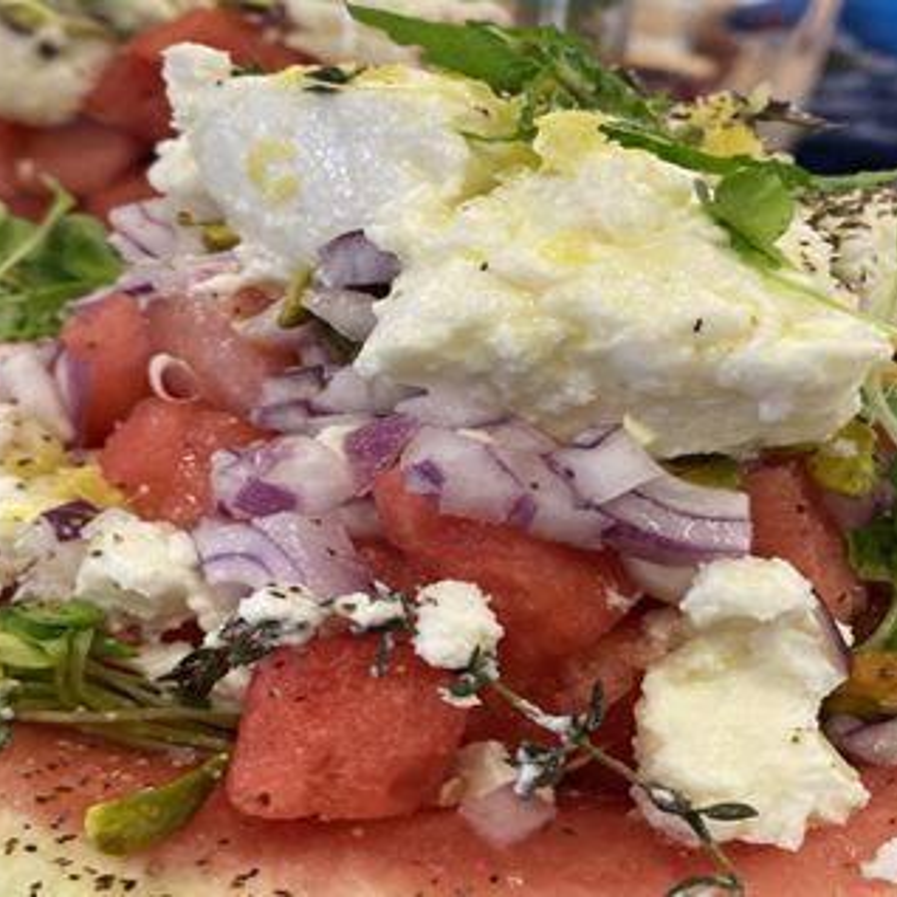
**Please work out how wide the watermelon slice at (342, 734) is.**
I'd put it at 2.9 cm.

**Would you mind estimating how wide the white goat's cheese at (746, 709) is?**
It measures about 2.3 cm.

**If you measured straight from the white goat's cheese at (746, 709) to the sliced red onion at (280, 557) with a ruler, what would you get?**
They're about 6.4 cm apart.

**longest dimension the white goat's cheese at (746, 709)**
3.5 cm.

